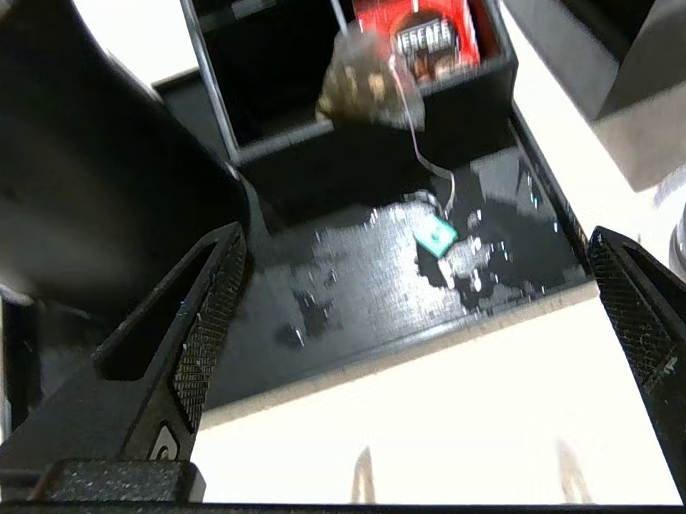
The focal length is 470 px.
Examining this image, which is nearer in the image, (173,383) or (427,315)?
(173,383)

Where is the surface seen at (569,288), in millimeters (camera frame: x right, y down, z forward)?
(126, 17, 247)

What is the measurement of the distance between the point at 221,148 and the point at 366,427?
0.693 ft

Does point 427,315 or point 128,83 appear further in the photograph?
point 427,315

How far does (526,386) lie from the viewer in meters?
0.245

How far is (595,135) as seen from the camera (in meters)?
0.277

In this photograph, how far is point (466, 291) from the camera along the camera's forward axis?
262mm

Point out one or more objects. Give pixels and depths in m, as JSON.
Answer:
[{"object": "wet black tray", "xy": [349, 299], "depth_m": 0.276}, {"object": "teal tag", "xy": [436, 236], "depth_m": 0.274}, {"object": "black kettle", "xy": [63, 142], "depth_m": 0.180}, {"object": "tea bag", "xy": [364, 86], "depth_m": 0.231}]

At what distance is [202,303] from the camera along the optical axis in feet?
0.304

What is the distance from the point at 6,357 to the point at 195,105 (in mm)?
205

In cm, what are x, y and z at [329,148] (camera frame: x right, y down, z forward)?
(-0.7, -6.1, 26.4)

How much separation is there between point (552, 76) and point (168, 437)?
1.024ft

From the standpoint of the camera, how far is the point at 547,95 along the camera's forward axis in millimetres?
291

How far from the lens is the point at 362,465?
0.823 feet

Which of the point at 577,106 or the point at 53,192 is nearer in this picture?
the point at 53,192

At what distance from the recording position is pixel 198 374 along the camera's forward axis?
0.089 m

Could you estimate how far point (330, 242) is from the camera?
289 mm

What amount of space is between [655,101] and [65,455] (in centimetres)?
34.1
